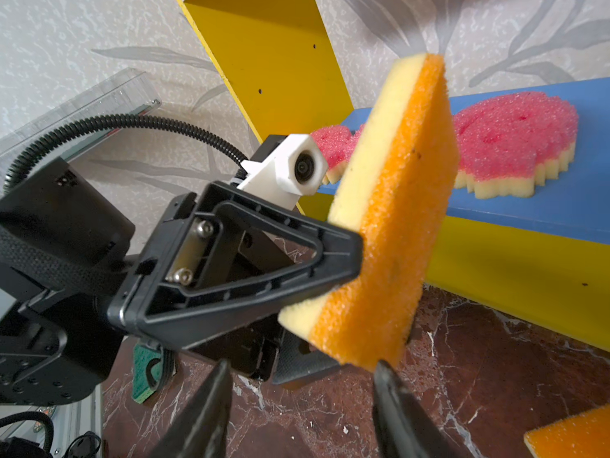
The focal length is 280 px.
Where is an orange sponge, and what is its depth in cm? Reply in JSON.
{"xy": [397, 182], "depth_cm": 9.7}
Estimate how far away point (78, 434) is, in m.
0.478
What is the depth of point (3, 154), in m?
0.488
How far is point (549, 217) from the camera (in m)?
0.209
